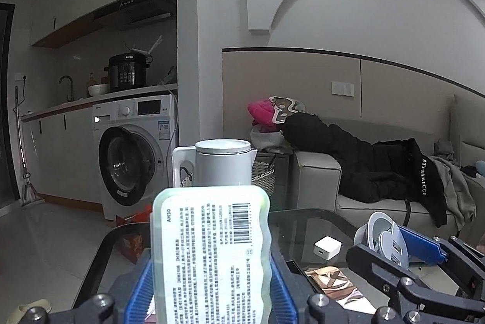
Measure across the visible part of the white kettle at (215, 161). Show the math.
Real span ≈ 19.0 cm
Opposite edges: (172, 163), (253, 161)
Span in pixels = √((253 − 172)² + (163 − 161)²) = 81 px
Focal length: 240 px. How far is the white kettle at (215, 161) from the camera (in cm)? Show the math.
Distance = focal length × real span ÷ span in pixels = 240 × 19.0 ÷ 81 = 56.3 cm
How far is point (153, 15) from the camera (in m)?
1.552
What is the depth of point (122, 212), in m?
1.480
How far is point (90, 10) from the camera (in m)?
1.350
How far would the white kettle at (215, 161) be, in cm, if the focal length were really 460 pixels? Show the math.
Distance = focal length × real span ÷ span in pixels = 460 × 19.0 ÷ 81 = 107.9 cm
